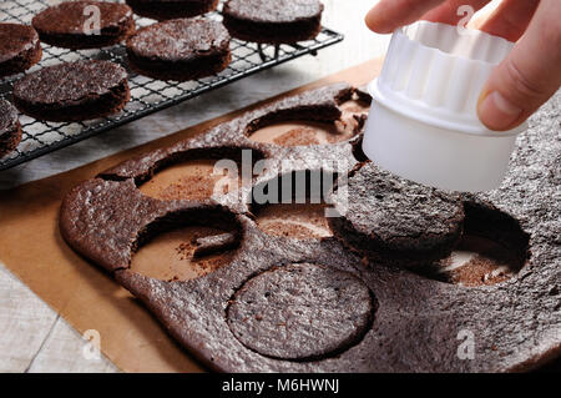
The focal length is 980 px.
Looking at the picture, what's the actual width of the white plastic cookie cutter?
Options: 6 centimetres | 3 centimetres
6 centimetres
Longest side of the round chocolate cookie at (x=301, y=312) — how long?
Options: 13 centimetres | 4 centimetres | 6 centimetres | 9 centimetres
6 centimetres
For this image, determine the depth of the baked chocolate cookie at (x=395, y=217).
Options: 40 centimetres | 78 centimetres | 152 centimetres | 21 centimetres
40 centimetres
